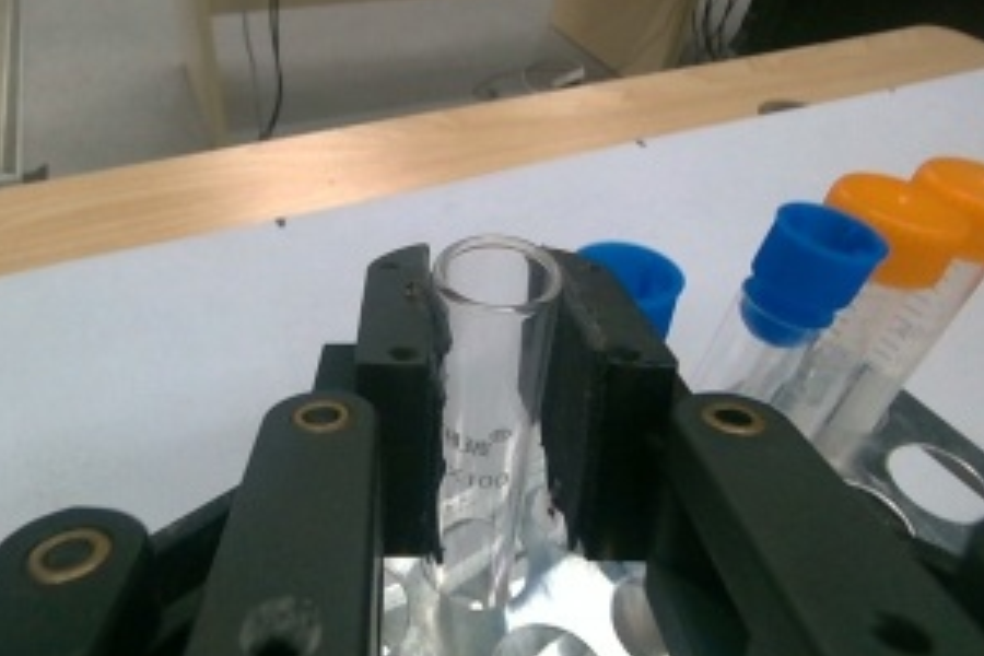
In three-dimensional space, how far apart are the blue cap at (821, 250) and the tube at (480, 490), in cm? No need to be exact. About 6 cm.
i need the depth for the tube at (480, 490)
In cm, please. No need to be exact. About 9 cm.
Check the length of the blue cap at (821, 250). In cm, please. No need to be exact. About 2 cm.
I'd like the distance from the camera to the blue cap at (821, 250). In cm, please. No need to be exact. About 10 cm.
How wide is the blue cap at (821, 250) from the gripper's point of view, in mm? About 15 mm.
